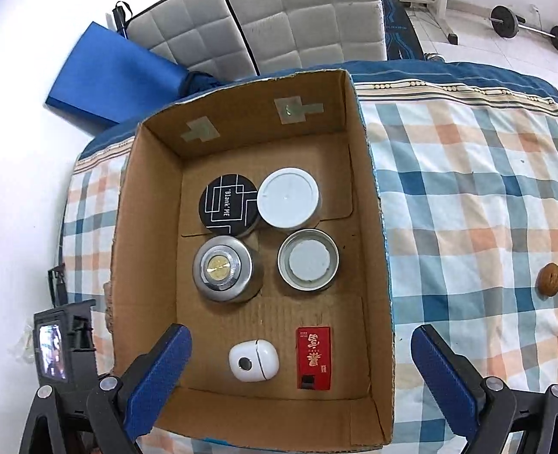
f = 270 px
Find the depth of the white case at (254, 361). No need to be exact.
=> 10 inches
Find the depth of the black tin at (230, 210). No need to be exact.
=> 12 inches
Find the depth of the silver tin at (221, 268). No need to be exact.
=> 10 inches
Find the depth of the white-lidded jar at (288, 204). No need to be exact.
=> 11 inches
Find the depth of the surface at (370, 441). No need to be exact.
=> 6 inches
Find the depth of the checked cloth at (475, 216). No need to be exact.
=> 10 inches
